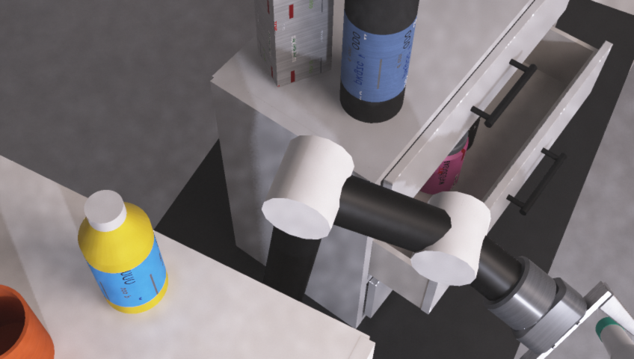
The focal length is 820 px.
1. I'd like to know the distance between the surface at (424, 173) and the bottle at pixel (122, 253). In centimetres, please. Digits only.
49
2. need distance the surface at (91, 134) to the surface at (235, 212)
In centimetres, please. Digits only.
143
3. Give an estimate of the distance between the surface at (122, 25) and the surface at (556, 72). In centimetres, please. Digits only.
181
4. Tell me how far into the scene the surface at (591, 78) sits, measured from the camera. In centimetres, please. Digits only.
123
5. What's the camera depth reading for the bottle at pixel (122, 253), in centimetres? Digits only.
65
6. Along the viewing direction, how far away is the surface at (51, 165), in centimetres? Digits only.
246
7. Depth of the surface at (556, 72) from the viewer, in centimetres? Digits only.
133
8. I want to know how far the surface at (91, 134) is from the camera. In centimetres, please. Digits only.
253
